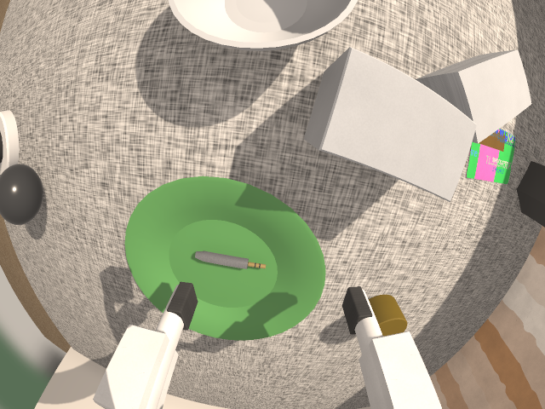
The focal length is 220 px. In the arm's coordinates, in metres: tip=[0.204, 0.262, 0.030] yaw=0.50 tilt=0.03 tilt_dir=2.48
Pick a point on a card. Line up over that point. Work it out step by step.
Card: pixel (492, 158)
Where the gripper would land: (272, 254)
Error right in the picture: about 0.209 m
Error up in the picture: about 0.095 m
Picture right, in the arm's axes = (cos(yaw), sin(yaw)) = (cos(0.50), sin(0.50)) = (0.878, 0.479)
Picture up, in the arm's axes = (-sin(yaw), cos(yaw)) = (-0.479, 0.878)
Move = error right * picture right + error up * picture up = 0.209 * (0.878, 0.479) + 0.095 * (-0.479, 0.878) = (0.138, 0.184) m
Goal = tip + move = (0.204, 0.262) + (0.138, 0.184) = (0.342, 0.446) m
Length of the move = sqrt(0.138^2 + 0.184^2) = 0.230 m
Lined up before the move (within 0.02 m)? 0.230 >= 0.02, so no
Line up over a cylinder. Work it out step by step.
Cylinder: pixel (388, 314)
Where the gripper would land: (272, 254)
Error right in the picture: about 0.108 m
Error up in the picture: about -0.053 m
Picture right, in the arm's axes = (cos(yaw), sin(yaw)) = (cos(0.50), sin(0.50)) = (0.878, 0.479)
Picture up, in the arm's axes = (-sin(yaw), cos(yaw)) = (-0.479, 0.878)
Move = error right * picture right + error up * picture up = 0.108 * (0.878, 0.479) + (-0.053) * (-0.479, 0.878) = (0.120, 0.005) m
Goal = tip + move = (0.204, 0.262) + (0.120, 0.005) = (0.324, 0.267) m
Length of the move = sqrt(0.120^2 + 0.005^2) = 0.120 m
Lined up before the move (within 0.02 m)? 0.120 >= 0.02, so no
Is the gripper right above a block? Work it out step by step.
Block: pixel (479, 92)
Where the gripper would land: (272, 254)
Error right in the picture: about 0.120 m
Error up in the picture: about 0.134 m
Picture right, in the arm's axes = (cos(yaw), sin(yaw)) = (cos(0.50), sin(0.50)) = (0.878, 0.479)
Picture up, in the arm's axes = (-sin(yaw), cos(yaw)) = (-0.479, 0.878)
Move = error right * picture right + error up * picture up = 0.120 * (0.878, 0.479) + 0.134 * (-0.479, 0.878) = (0.041, 0.175) m
Goal = tip + move = (0.204, 0.262) + (0.041, 0.175) = (0.245, 0.437) m
Length of the move = sqrt(0.041^2 + 0.175^2) = 0.180 m
Lined up (within 0.02 m)? 0.180 >= 0.02, so no
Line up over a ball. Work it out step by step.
Ball: pixel (30, 194)
Where the gripper would land: (272, 254)
Error right in the picture: about -0.243 m
Error up in the picture: about 0.055 m
Picture right, in the arm's axes = (cos(yaw), sin(yaw)) = (cos(0.50), sin(0.50)) = (0.878, 0.479)
Picture up, in the arm's axes = (-sin(yaw), cos(yaw)) = (-0.479, 0.878)
Move = error right * picture right + error up * picture up = -0.243 * (0.878, 0.479) + 0.055 * (-0.479, 0.878) = (-0.240, -0.068) m
Goal = tip + move = (0.204, 0.262) + (-0.240, -0.068) = (-0.036, 0.194) m
Length of the move = sqrt((-0.240)^2 + (-0.068)^2) = 0.249 m
Lined up before the move (within 0.02 m)? 0.249 >= 0.02, so no
